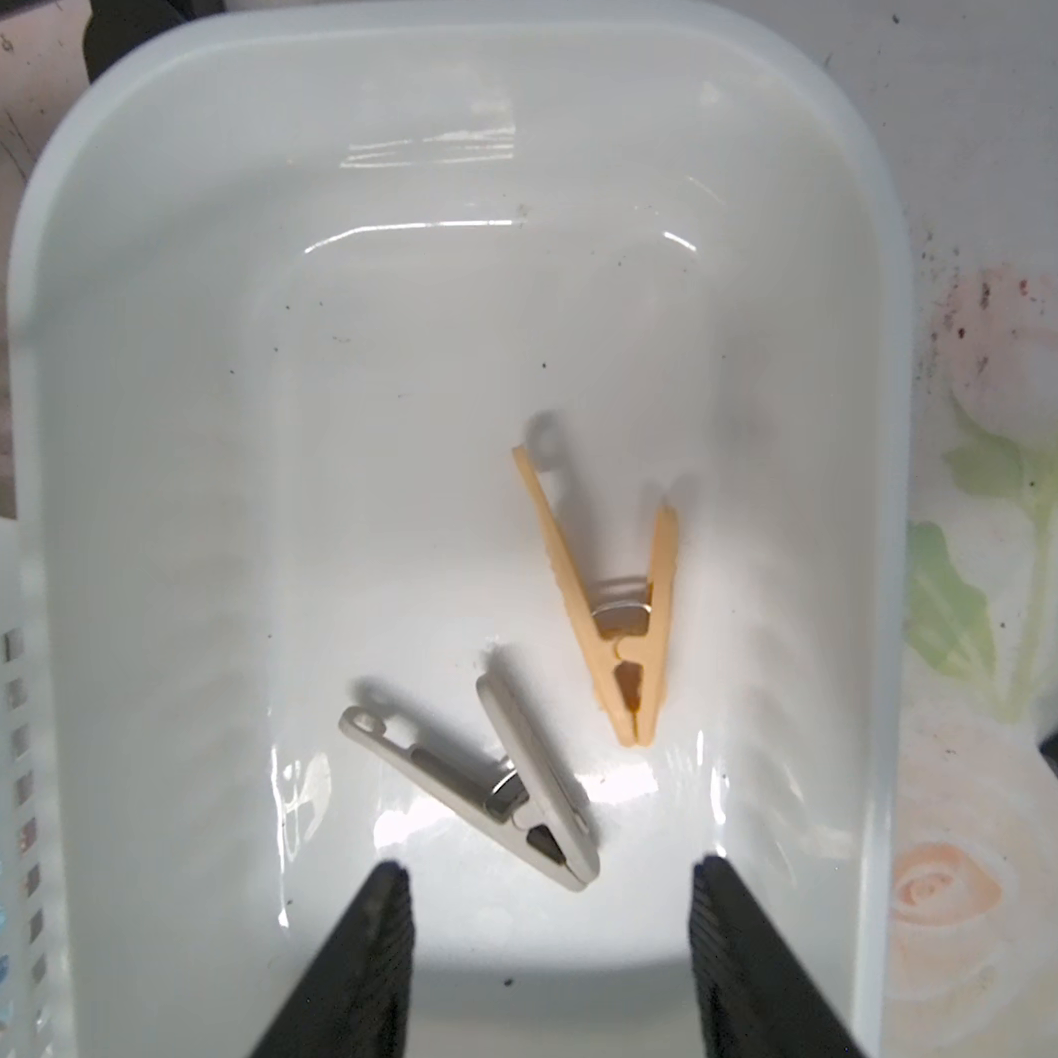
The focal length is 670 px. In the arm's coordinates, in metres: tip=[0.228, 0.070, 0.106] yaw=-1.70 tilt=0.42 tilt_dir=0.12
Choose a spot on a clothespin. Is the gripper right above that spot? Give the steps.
Clothespin: pixel (622, 653)
Going straight down, the gripper lands at: (576, 679)
Offset right in the image ≈ 0.012 m
Offset up in the image ≈ 0.009 m
Image right, in the arm's axes = (cos(yaw), sin(yaw)) = (cos(-1.70), sin(-1.70)) = (-0.129, -0.992)
Image up, in the arm's axes = (-sin(yaw), cos(yaw)) = (0.992, -0.129)
Move = offset right × image right + offset up × image up = 0.012 × (-0.129, -0.992) + 0.009 × (0.992, -0.129) = (0.007, -0.013) m
Target = tip + move = (0.228, 0.070) + (0.007, -0.013) = (0.235, 0.057) m
Length of the move = √(0.007² + (-0.013)²) = 0.015 m
Lined up (within 0.02 m)? 0.015 < 0.02, so yes
